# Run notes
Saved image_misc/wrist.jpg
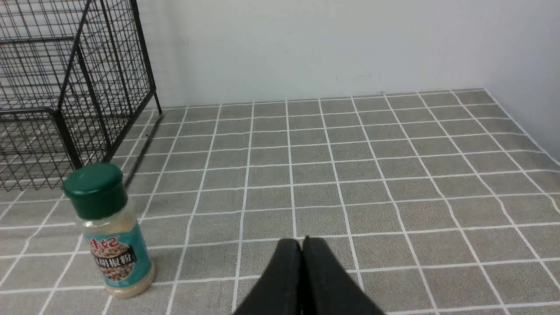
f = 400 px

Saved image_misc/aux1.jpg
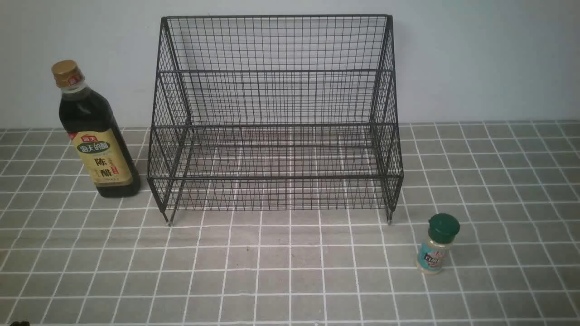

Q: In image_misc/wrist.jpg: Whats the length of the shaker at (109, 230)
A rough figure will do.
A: 4 inches
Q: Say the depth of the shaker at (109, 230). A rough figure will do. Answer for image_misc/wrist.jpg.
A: 10 inches
